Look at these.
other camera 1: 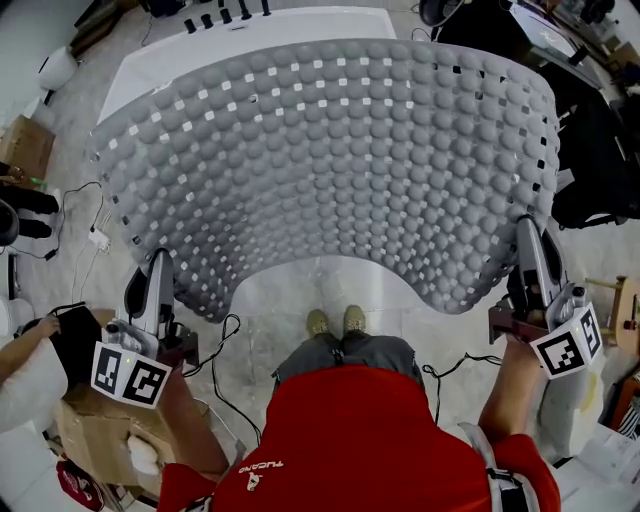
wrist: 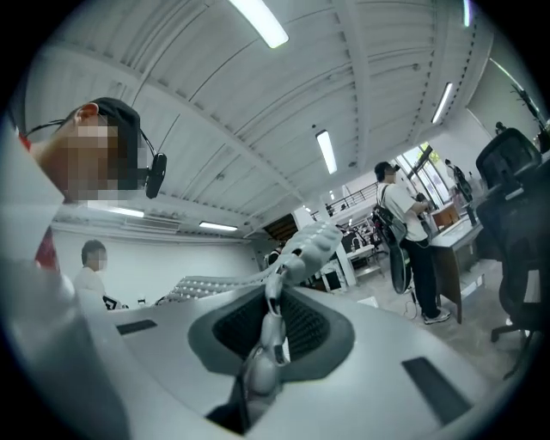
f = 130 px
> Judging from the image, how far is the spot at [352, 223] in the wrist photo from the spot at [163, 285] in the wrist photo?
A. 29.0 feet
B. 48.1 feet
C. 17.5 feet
C
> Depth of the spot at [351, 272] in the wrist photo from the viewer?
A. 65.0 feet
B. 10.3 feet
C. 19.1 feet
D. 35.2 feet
B
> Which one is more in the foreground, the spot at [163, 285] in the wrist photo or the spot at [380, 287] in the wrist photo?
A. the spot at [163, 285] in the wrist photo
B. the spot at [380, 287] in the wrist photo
B
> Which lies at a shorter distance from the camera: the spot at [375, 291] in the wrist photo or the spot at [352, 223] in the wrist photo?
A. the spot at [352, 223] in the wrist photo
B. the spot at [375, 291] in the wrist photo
B
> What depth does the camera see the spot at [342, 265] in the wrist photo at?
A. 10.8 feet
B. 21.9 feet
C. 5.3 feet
A
